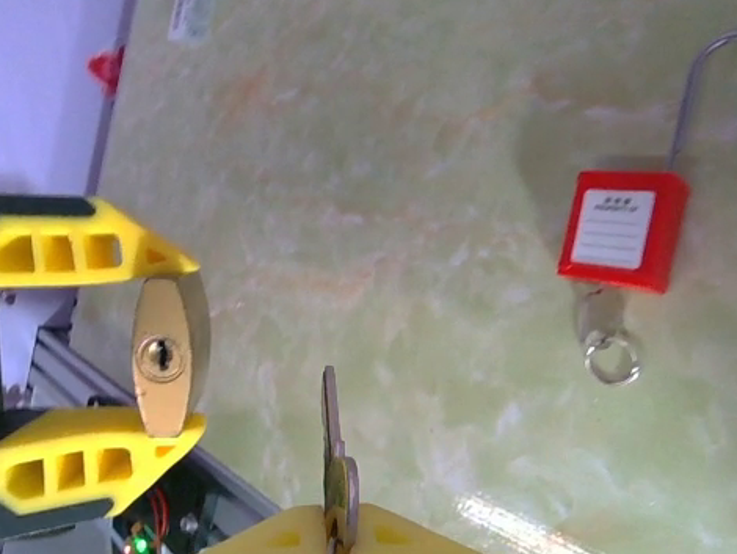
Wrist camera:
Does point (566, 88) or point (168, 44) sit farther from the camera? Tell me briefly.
Point (168, 44), by depth.

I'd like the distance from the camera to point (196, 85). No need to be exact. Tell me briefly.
I'd say 0.53 m.

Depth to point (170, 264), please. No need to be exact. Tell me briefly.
Estimated at 0.18 m.

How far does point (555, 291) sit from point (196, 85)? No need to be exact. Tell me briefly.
Somewhere around 0.38 m.

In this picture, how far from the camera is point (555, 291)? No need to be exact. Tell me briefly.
Looks like 0.28 m.

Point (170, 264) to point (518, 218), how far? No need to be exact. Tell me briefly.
It's about 0.18 m.

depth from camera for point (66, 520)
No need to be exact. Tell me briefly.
Somewhere near 0.16 m.

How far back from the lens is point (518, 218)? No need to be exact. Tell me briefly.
Roughly 0.30 m.

